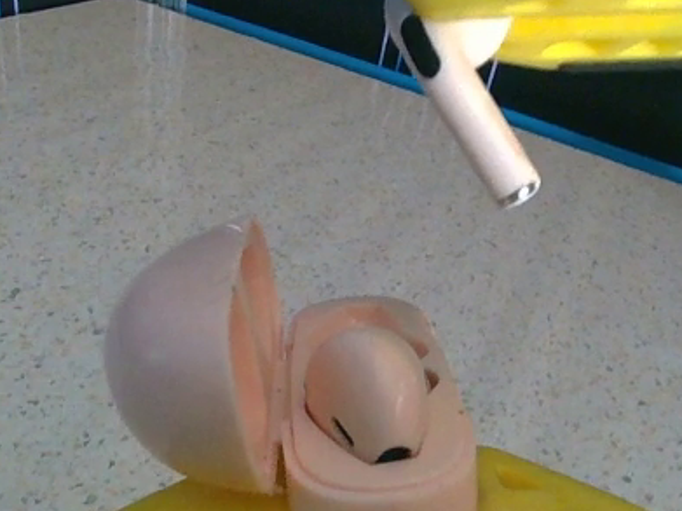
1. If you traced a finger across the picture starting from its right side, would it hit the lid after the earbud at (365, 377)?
yes
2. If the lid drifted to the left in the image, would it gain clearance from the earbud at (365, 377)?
yes
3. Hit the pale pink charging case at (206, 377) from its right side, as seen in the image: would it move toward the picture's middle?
no
